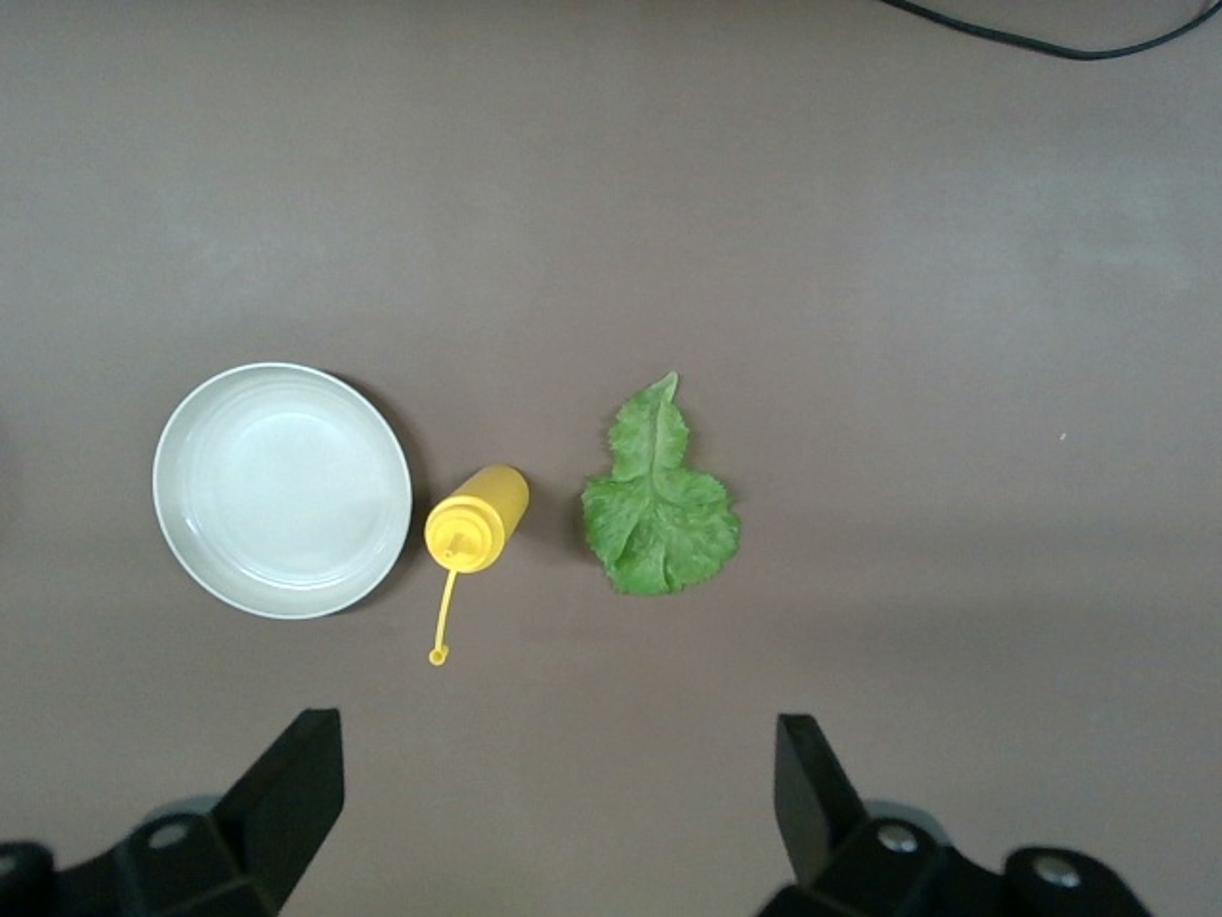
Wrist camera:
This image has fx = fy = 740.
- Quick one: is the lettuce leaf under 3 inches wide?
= no
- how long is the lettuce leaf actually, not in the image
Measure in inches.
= 5.5
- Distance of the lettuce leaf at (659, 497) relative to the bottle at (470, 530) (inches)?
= 6.9
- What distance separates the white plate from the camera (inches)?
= 22.8
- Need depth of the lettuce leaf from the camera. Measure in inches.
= 22.0
